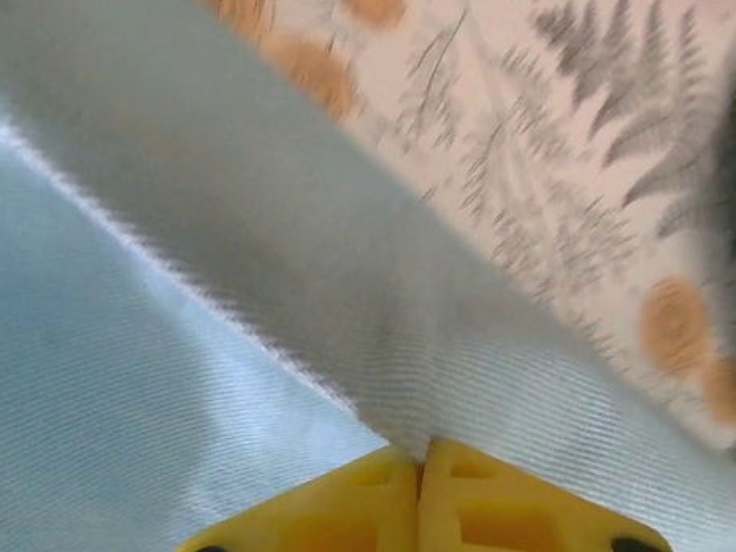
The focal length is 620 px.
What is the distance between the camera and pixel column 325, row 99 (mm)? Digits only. 196
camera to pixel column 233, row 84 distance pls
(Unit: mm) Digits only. 181
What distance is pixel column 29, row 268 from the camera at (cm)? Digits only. 16.6
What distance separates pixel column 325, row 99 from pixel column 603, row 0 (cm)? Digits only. 13.0
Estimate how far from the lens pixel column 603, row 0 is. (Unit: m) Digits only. 0.240
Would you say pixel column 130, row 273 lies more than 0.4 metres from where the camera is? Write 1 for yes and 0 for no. 0
